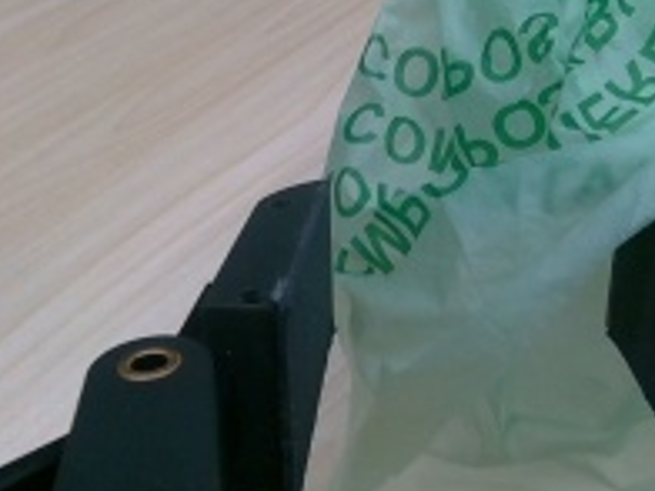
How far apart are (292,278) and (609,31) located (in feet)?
0.170

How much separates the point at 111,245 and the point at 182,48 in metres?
0.126

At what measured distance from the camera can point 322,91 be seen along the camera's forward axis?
0.347m

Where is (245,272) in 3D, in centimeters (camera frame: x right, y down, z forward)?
(-0.9, 0.3, 8.3)

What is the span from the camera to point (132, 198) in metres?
0.300

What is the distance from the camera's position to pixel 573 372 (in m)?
0.121

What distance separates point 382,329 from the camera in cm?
12.0

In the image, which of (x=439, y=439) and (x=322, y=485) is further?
(x=322, y=485)

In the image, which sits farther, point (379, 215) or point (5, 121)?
point (5, 121)

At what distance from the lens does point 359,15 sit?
39.1 centimetres

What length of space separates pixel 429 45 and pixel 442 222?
0.026m

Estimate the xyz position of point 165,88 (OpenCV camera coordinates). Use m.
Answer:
(-0.075, -0.074, 0.344)

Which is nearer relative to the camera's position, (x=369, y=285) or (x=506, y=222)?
(x=506, y=222)

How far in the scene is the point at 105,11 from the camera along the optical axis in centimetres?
37.9

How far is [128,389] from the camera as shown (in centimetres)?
6.7

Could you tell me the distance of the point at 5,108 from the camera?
33.0 cm
